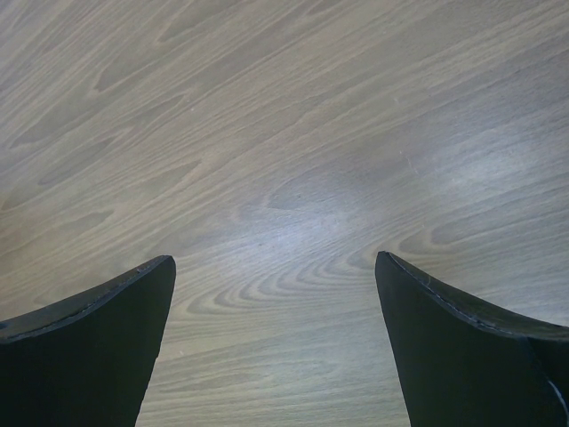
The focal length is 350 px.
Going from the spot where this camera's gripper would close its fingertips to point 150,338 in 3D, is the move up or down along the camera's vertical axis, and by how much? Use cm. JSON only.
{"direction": "down", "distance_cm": 2.3}

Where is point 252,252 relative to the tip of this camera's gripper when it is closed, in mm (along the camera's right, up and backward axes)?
(-25, -13, -167)

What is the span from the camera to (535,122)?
22.6 centimetres

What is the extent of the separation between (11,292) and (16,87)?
0.287 meters

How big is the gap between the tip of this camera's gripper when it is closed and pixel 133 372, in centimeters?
6.6

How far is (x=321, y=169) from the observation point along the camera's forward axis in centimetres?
29.0

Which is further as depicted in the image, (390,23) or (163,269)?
(390,23)

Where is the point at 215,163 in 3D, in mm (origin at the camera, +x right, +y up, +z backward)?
(-68, 51, -337)

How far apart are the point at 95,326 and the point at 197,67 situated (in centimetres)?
31.8

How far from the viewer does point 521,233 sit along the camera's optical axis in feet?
0.747

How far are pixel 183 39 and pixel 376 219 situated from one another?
0.269 m

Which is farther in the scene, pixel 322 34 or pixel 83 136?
pixel 83 136

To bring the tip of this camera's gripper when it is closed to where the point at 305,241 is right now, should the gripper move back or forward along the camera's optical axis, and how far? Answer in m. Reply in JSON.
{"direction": "forward", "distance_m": 0.145}

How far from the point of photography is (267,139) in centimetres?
31.3

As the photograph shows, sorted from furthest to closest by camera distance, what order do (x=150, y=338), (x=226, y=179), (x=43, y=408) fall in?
(x=226, y=179), (x=150, y=338), (x=43, y=408)

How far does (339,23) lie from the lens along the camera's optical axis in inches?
11.28

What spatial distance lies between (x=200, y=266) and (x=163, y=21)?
262 mm

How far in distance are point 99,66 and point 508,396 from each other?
0.488 metres

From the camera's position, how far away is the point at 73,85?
0.435 metres

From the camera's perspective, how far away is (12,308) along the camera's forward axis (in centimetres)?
48.0

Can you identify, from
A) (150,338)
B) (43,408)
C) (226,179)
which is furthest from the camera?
(226,179)

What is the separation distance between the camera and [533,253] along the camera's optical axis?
0.225m

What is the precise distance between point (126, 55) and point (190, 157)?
6.16 inches

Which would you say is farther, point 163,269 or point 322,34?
point 322,34

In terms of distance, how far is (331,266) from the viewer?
0.284 metres

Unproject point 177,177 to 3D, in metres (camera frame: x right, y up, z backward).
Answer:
(-0.111, 0.039, -0.357)

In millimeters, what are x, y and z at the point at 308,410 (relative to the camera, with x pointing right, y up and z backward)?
(18, -161, -289)
